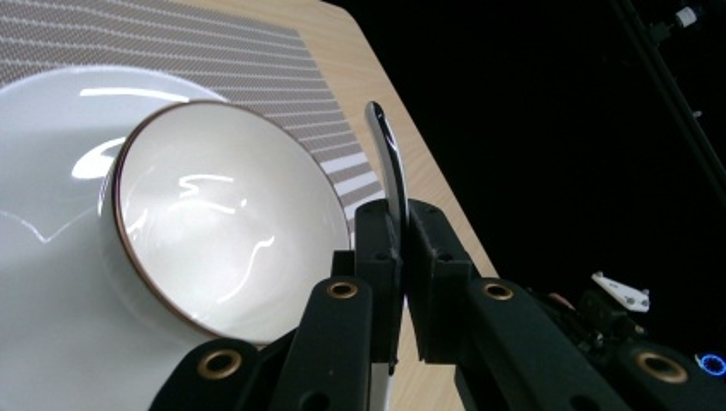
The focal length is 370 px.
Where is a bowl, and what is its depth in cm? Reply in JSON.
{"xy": [223, 232], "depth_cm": 20.7}
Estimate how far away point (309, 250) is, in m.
0.206
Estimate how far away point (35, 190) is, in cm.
16.1
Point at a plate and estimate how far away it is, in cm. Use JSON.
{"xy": [86, 360], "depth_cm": 14.7}
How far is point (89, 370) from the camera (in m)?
0.145
